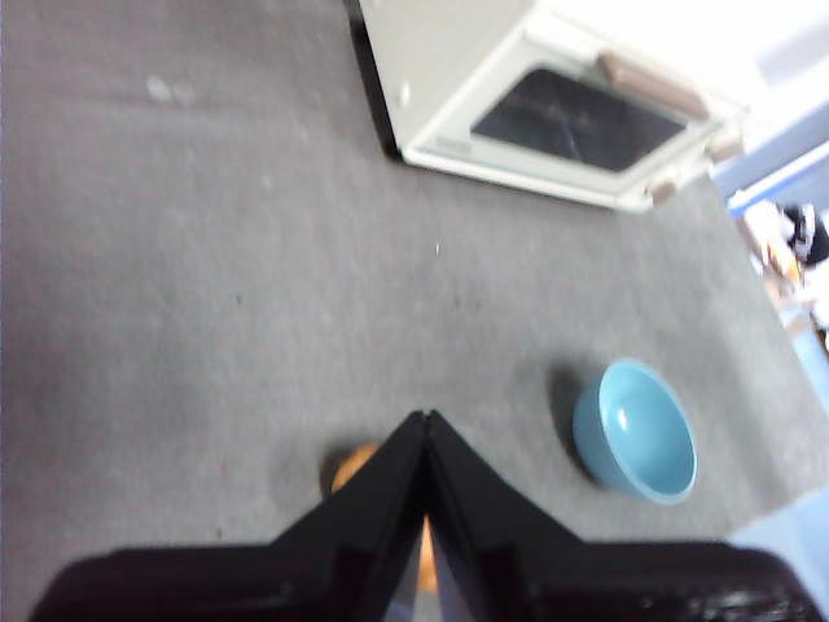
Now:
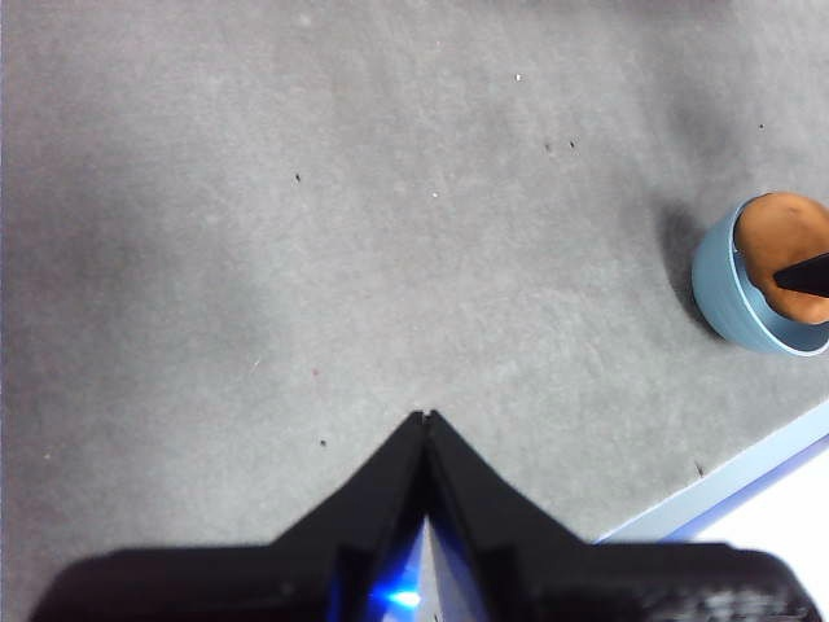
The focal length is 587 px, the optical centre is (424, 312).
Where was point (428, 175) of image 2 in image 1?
[351, 312]
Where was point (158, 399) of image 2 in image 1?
[73, 472]
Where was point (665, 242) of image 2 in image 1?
[552, 395]
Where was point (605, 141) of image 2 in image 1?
[505, 306]
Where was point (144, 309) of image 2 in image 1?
[78, 390]
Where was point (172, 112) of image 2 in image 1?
[141, 234]
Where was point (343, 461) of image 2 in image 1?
hidden
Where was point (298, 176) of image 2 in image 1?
[239, 299]
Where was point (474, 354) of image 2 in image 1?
hidden
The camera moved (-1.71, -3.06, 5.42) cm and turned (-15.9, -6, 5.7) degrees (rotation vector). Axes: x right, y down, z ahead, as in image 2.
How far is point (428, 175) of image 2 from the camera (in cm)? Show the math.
Same point in image 1: (351, 312)
Lens distortion: small
Without the rotation = (351, 312) rotated by (15.9, 6, -5.7) degrees = (404, 150)
Shift in y = 150 − 175 = -25 px
Pixels from centre = 150 − 312 = -162 px
Depth = (focal length × move down − pixels from centre × move ahead) ÷ shift = (587 × (-3.06) − (-162) × 5.42) ÷ (-25) = (-1796.22 − (-878.04)) ÷ (-25) = -918.18 ÷ (-25) = 36.7 cm
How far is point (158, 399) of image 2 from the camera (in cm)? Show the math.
Same point in image 1: (73, 472)
Lens distortion: small
Without the rotation = (73, 472) rotated by (15.9, 6, -5.7) degrees = (172, 329)
Shift in y = 329 − 399 = -70 px
Pixels from centre = 329 − 312 = 17 px
Depth = (focal length × move down − pixels from centre × move ahead) ÷ shift = (587 × (-3.06) − 17 × 5.42) ÷ (-70) = (-1796.22 − 92.14) ÷ (-70) = -1888.36 ÷ (-70) = 27.0 cm
